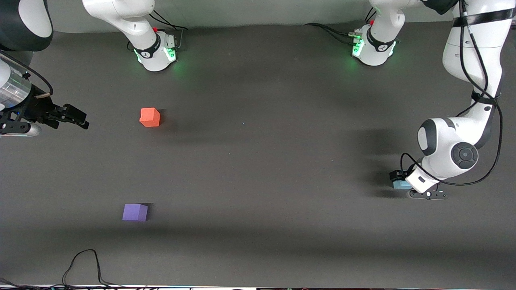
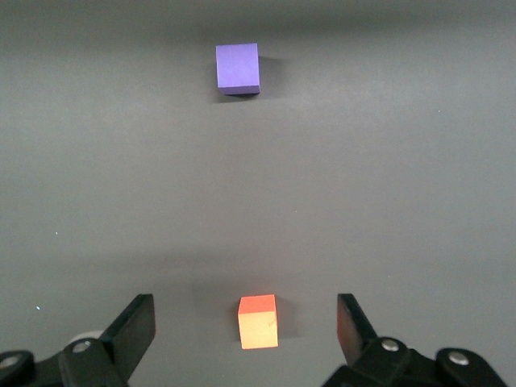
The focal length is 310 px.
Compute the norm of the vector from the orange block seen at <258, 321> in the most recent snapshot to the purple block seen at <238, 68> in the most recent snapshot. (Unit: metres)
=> roughly 0.401 metres
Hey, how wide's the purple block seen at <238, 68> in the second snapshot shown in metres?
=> roughly 0.064 metres
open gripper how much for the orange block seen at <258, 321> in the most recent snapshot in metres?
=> roughly 0.066 metres
